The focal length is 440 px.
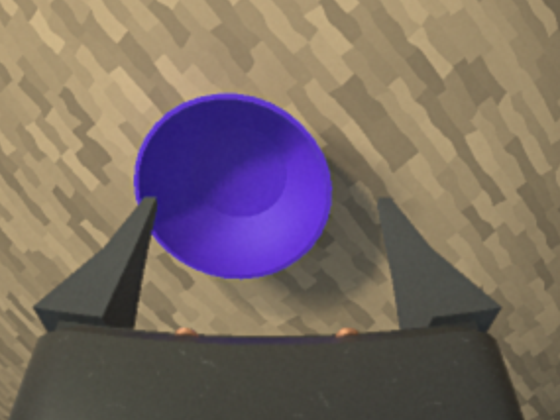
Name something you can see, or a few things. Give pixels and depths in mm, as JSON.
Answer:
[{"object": "bowl", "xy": [234, 185], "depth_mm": 292}]

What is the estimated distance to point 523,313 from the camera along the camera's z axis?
332mm

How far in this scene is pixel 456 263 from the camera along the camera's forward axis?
31.4 cm

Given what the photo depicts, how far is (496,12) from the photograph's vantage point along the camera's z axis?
9.40 inches

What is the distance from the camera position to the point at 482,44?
0.248 meters

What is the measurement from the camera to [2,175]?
0.307 m

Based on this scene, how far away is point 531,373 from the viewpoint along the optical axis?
0.363 meters

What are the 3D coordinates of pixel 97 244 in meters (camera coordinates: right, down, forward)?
(-0.140, 0.031, 0.325)

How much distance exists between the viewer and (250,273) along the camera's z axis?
278mm

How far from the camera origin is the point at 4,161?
0.992ft
